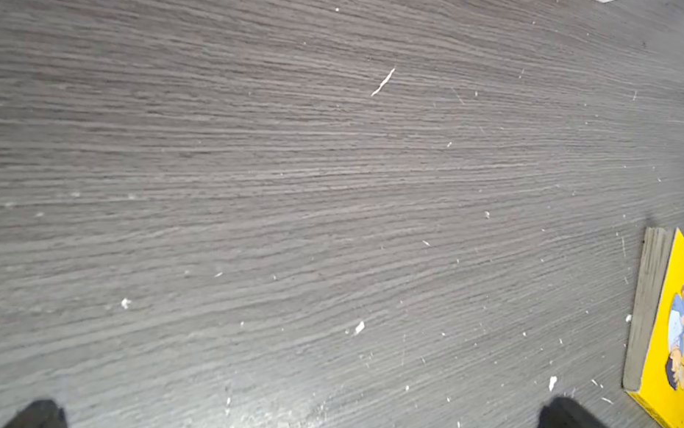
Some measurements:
### Which is closer to the camera if you compare the point at (641, 190) and the point at (290, 277)?
the point at (290, 277)

### Depth reading at the yellow book @ (682, 361)?
504 millimetres

### What's the camera depth reading for the point at (632, 325)?
467 millimetres

### How far off is the point at (70, 170) from whoever took this picture?
157 millimetres

